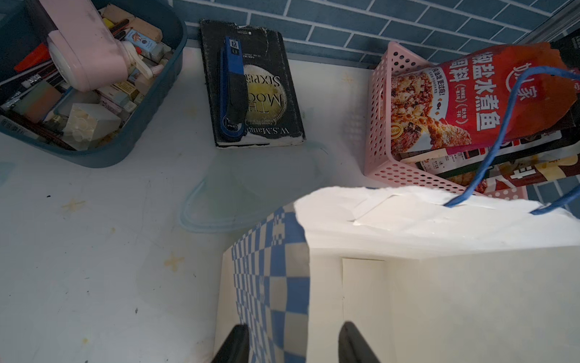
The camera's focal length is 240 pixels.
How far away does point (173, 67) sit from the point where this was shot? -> Its depth is about 354 mm.
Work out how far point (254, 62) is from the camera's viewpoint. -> Maybe 429 mm.
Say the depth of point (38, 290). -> 267 mm.
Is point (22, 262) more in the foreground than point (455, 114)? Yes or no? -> Yes.
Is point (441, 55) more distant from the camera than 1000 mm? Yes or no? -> No.
